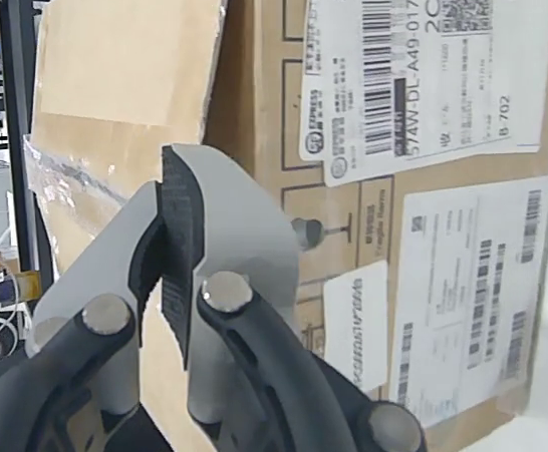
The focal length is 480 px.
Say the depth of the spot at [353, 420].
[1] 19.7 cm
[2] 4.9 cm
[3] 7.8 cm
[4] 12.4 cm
[3] 7.8 cm
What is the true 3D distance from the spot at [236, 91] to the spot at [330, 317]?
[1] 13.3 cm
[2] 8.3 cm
[2] 8.3 cm
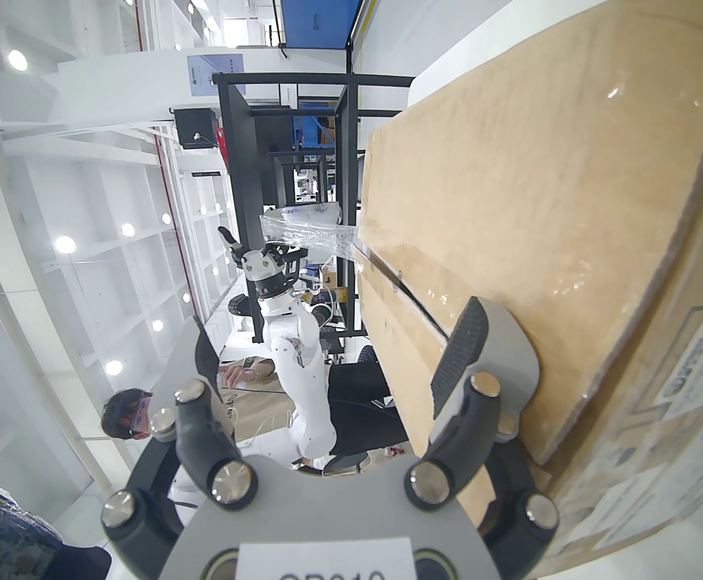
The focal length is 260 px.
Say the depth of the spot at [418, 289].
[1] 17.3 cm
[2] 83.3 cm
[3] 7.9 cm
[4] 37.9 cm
[1] 17.3 cm
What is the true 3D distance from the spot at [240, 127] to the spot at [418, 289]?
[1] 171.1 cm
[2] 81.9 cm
[2] 81.9 cm
